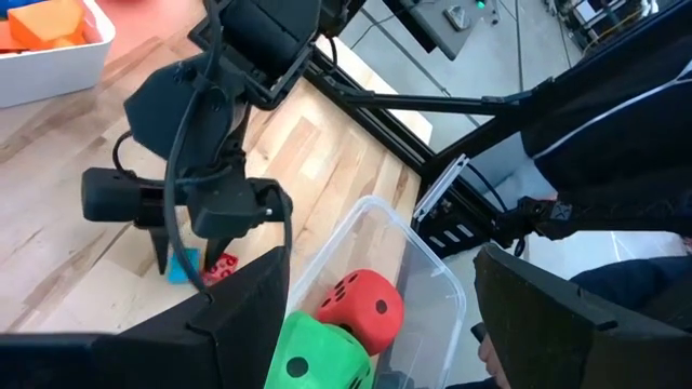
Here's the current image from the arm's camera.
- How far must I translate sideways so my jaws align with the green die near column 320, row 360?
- 1.3 in to the left
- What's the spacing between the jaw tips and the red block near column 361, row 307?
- 12.2 in
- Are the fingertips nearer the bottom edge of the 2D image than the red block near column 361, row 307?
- no
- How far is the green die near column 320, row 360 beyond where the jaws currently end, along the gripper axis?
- 5.0 in
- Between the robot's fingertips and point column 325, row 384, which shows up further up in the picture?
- the robot's fingertips
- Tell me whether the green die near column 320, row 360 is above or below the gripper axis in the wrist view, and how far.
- 6.6 in down
